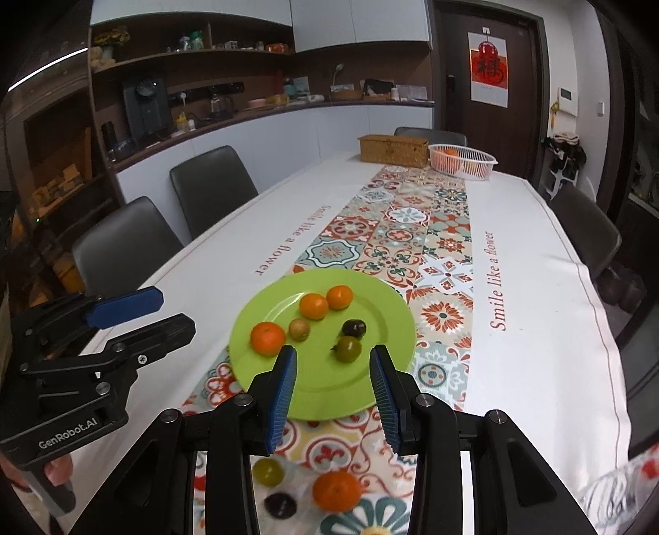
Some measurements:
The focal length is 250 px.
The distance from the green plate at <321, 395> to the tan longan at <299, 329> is 3.2 in.
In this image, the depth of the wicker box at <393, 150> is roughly 32.4 in.
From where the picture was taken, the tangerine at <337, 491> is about 5.8 in away.
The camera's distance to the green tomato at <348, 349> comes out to 10.2 in.
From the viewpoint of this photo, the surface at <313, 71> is 64.3 in away.
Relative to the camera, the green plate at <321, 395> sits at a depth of 9.2 in.
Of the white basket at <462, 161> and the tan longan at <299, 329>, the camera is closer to the tan longan.
